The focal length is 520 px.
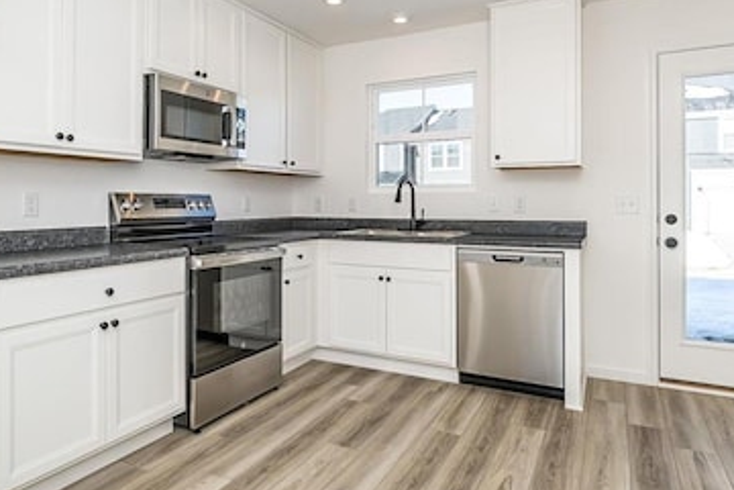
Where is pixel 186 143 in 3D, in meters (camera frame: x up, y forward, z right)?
(0.58, 2.82, -1.03)

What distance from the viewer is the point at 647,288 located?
3.49m

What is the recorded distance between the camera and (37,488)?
2.02 meters

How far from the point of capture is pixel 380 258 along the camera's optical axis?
3.53 metres

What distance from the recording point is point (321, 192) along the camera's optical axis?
14.7 ft

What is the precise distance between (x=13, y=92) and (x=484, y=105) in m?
3.02

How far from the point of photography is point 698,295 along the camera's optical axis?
3.40 meters

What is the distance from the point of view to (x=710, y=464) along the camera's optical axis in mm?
2502

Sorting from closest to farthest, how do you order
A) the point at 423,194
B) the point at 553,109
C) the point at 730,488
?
the point at 730,488 → the point at 553,109 → the point at 423,194

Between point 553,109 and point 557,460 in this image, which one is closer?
point 557,460

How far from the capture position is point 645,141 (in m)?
3.40

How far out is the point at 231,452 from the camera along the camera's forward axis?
245cm

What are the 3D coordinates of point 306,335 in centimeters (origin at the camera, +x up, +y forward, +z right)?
(-61, 361, -44)

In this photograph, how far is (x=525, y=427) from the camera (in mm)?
2825

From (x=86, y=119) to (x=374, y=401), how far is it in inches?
85.6

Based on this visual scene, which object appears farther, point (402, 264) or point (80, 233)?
point (402, 264)

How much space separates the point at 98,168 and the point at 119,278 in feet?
2.77

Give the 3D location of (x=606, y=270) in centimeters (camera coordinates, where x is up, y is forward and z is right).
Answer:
(-15, 359, 157)

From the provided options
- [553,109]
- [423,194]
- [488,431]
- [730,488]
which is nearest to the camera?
[730,488]

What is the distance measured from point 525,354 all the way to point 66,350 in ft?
7.99

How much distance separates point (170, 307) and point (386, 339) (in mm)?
1566

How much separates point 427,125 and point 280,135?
1187mm

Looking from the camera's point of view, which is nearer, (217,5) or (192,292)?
(192,292)
